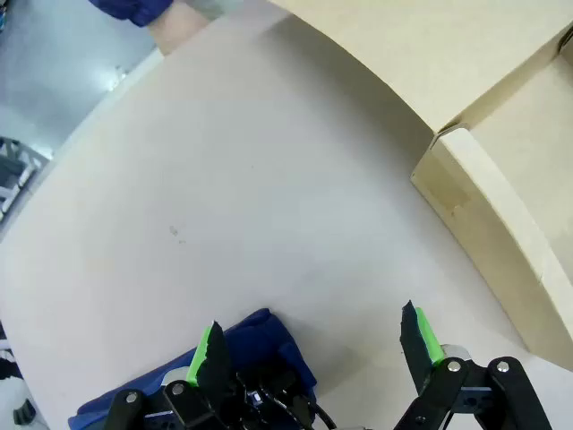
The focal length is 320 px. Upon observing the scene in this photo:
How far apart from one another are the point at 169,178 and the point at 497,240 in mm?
255

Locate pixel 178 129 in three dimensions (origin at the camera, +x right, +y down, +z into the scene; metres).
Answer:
(-0.100, -0.083, 0.277)

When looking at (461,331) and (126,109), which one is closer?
(461,331)

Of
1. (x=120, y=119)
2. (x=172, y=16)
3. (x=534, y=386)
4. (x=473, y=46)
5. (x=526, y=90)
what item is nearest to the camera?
(x=473, y=46)

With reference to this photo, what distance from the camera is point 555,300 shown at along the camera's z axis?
129 millimetres

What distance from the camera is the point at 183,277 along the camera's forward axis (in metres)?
0.256

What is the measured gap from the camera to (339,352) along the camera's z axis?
22.8cm

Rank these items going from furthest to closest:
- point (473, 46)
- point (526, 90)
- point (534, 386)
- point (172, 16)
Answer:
point (172, 16)
point (526, 90)
point (534, 386)
point (473, 46)

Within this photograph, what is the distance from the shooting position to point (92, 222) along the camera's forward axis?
0.279 metres

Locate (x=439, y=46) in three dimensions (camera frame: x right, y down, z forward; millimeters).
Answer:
(92, -105, 162)

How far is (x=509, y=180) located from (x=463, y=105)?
12.0 centimetres

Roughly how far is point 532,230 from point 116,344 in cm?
33.2

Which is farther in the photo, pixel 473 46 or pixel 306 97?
pixel 306 97

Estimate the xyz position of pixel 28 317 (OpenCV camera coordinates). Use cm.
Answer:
(-30.6, 11.5, 28.1)

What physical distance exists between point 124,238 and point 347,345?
0.702 feet

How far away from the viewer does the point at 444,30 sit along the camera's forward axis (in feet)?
0.538

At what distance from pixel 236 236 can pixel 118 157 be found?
0.150 metres

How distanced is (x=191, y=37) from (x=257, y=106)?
0.125 meters

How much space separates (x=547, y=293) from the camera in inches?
5.15

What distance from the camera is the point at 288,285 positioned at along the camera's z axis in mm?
242

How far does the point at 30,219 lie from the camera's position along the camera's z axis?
11.72 inches

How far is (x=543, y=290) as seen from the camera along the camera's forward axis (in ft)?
0.440
